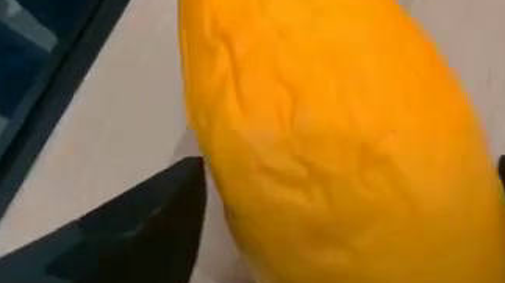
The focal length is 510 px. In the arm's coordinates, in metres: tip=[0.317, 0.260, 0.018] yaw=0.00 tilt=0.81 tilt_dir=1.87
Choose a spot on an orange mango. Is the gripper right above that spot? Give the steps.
Orange mango: pixel (336, 143)
Going straight down, the gripper lands at: (349, 175)
Gap right in the image ≈ 0.005 m (measured in the arm's xy plane; from this camera angle, the point appears left of the landing spot)
Gap up in the image ≈ -0.003 m
Image right, in the arm's axes = (cos(yaw), sin(yaw)) = (cos(0.00), sin(0.00)) = (1.000, 0.000)
Image up, in the arm's axes = (-sin(yaw), cos(yaw)) = (0.000, 1.000)
Move = gap right · image right + gap up · image up = 0.005 · (1.000, 0.000) + (-0.003) · (0.000, 1.000) = (0.005, -0.003) m
Target = tip + move = (0.317, 0.260) + (0.005, -0.003) = (0.322, 0.257) m
Length of the move = √(0.005² + (-0.003)²) = 0.006 m
Lined up (within 0.02 m)? 0.006 < 0.02, so yes
